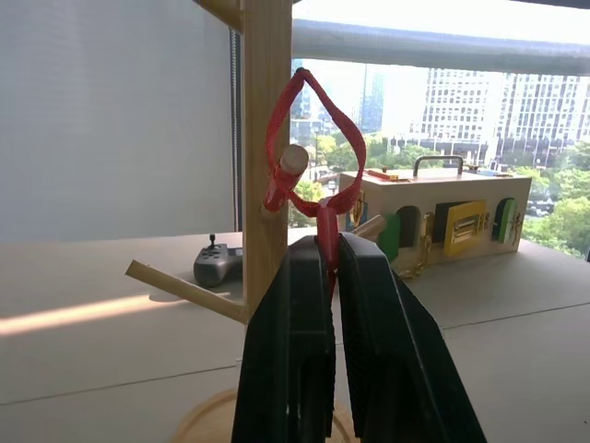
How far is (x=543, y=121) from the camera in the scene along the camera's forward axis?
49.03 inches

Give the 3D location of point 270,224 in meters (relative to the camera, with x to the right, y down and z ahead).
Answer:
(-0.012, 0.001, 0.173)

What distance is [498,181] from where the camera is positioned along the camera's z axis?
54.6cm

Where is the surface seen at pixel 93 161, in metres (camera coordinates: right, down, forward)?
(-0.440, -0.135, 0.787)

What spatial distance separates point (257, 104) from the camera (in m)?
0.162

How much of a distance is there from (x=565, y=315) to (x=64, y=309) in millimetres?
597

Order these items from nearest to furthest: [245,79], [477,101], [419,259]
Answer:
[245,79] → [419,259] → [477,101]

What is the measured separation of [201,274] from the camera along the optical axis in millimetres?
456

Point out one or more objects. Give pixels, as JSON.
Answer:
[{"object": "red keychain", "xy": [310, 153]}]

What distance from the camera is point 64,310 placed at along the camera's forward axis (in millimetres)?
419

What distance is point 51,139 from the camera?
76.6 centimetres

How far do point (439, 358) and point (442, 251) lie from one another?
52.4 cm

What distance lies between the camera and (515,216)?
1.914ft

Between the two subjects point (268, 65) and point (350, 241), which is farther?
point (268, 65)

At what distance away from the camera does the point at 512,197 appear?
56.7 centimetres

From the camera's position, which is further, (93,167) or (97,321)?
(93,167)

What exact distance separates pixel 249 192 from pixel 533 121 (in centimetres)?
139.7
